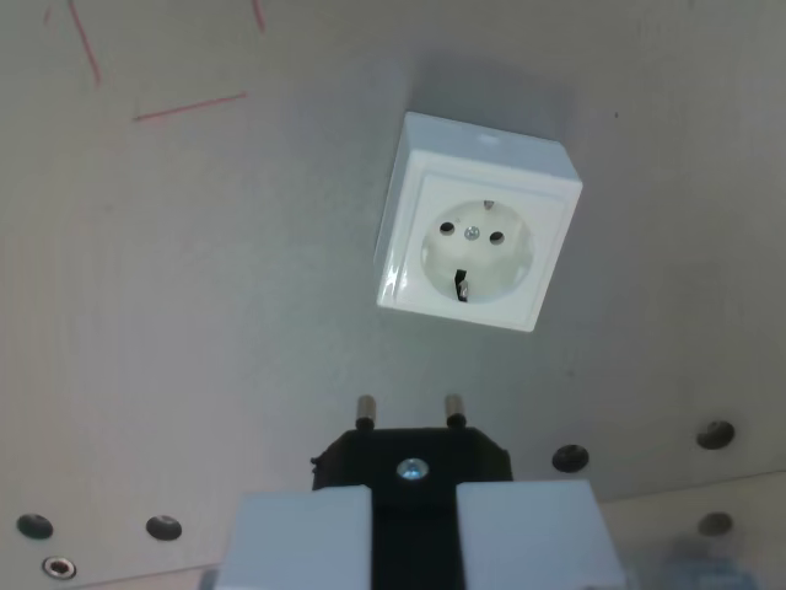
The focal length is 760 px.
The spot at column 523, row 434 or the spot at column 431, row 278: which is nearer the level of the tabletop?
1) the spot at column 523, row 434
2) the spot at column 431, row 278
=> 1) the spot at column 523, row 434
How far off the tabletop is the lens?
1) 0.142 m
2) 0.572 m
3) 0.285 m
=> 3) 0.285 m
